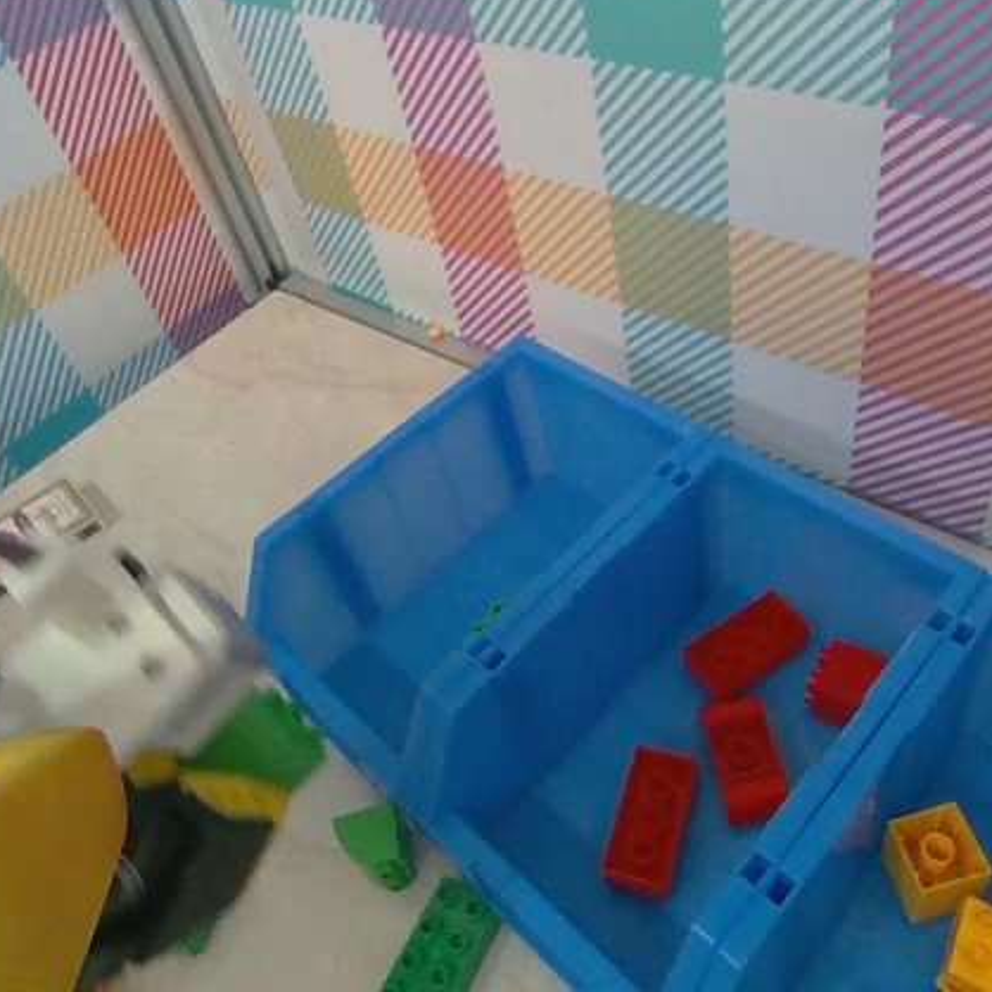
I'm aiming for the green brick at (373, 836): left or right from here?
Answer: The answer is left.
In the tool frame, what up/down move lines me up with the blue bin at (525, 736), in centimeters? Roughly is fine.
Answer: The gripper should go 27 cm down.
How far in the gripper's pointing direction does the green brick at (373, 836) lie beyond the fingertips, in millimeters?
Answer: 251 mm forward.
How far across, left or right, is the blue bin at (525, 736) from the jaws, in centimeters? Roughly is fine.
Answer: Maybe 2 cm left.
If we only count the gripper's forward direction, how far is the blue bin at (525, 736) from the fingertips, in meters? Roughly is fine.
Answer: Around 0.28 m forward.
